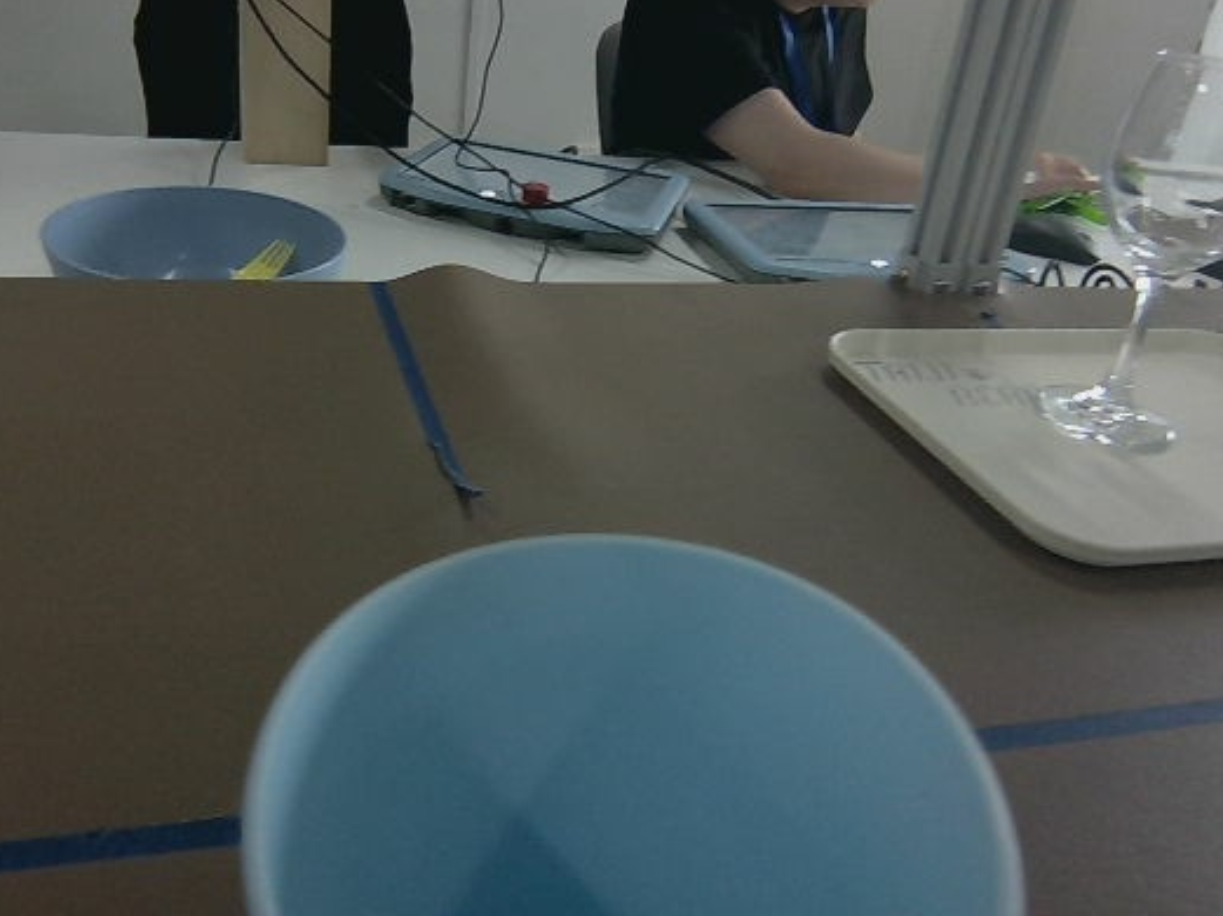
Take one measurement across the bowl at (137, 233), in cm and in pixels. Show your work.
Actual span ≈ 19.5 cm
Edge pixels: (41, 232), (341, 232)
Span in the image = 341 - 41 = 300 px
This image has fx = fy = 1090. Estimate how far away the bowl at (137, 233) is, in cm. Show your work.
Depth = focal length · actual span / span in the image = 1090 · 19.5 / 300 = 70.8 cm
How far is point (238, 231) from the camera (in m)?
0.812
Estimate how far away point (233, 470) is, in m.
0.464
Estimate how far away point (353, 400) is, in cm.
53.0
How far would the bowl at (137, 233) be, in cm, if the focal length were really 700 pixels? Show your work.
Depth = focal length · actual span / span in the image = 700 · 19.5 / 300 = 45.5 cm
